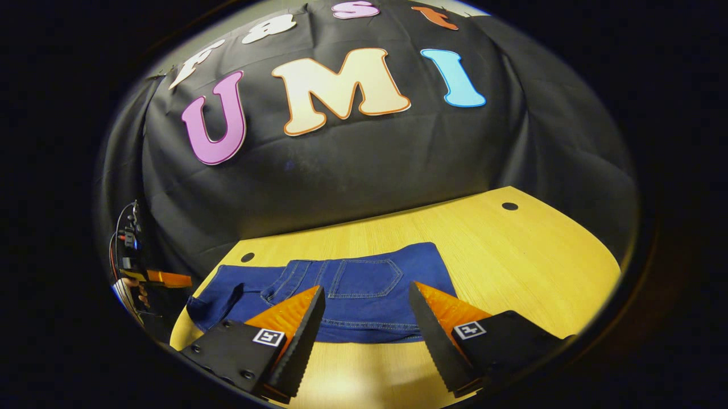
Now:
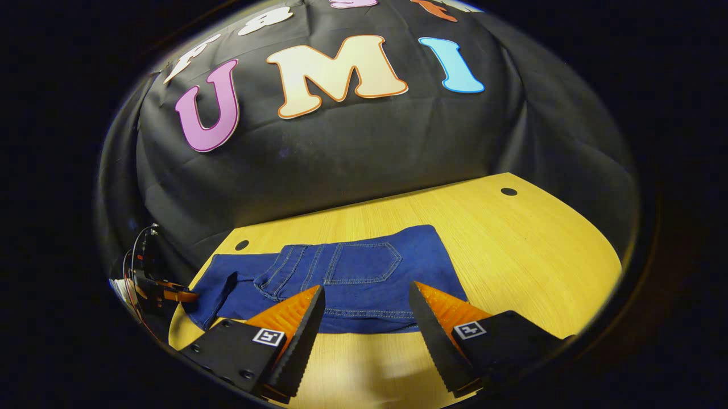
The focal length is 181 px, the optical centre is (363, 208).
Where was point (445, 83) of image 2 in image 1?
[446, 97]
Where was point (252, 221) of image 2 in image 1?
[257, 234]
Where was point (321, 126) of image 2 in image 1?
[326, 144]
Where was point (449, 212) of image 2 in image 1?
[450, 229]
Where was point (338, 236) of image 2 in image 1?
[342, 252]
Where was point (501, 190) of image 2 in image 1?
[503, 204]
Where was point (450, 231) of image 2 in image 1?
[451, 248]
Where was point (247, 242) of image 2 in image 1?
[252, 254]
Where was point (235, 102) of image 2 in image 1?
[241, 116]
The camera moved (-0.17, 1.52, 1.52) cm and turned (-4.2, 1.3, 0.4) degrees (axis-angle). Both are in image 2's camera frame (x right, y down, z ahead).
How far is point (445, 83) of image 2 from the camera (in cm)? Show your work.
Match in image 1: (446, 97)
Lens distortion: too large to triangulate
Estimated depth ≈ 38.3 cm
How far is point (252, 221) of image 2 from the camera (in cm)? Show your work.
Match in image 1: (257, 234)
Lens distortion: too large to triangulate
Estimated depth ≈ 57.4 cm
